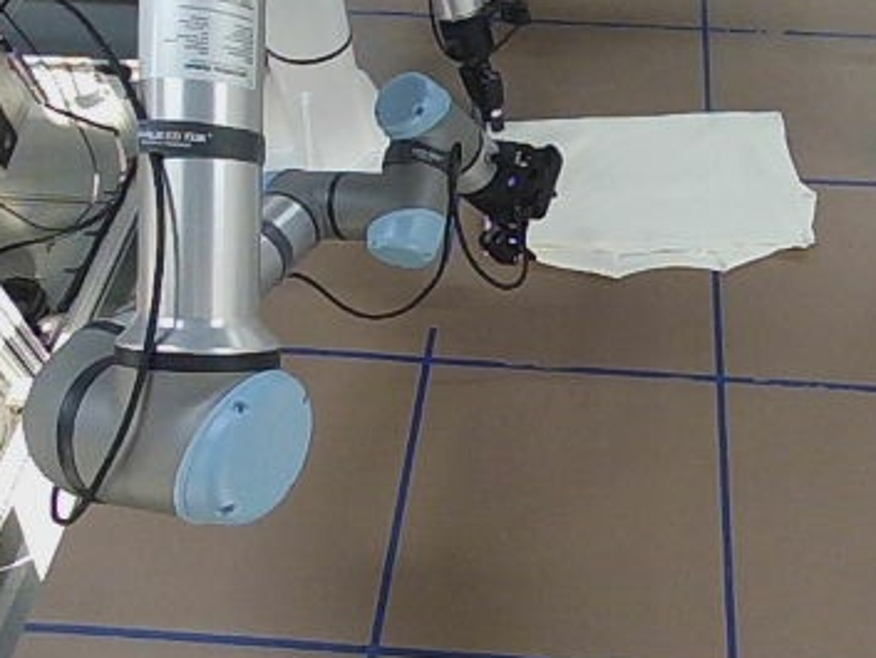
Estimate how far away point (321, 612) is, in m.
1.041
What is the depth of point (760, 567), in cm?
107.9
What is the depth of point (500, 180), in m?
1.073
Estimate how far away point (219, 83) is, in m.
0.627
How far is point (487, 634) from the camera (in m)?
1.030
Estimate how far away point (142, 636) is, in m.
1.026
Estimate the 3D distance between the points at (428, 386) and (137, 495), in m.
0.584
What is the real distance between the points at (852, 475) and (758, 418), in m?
0.137
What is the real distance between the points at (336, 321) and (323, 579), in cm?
38.3
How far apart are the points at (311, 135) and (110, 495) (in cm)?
81.9
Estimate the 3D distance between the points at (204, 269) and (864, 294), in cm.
97.0
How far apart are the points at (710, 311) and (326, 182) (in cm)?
57.7
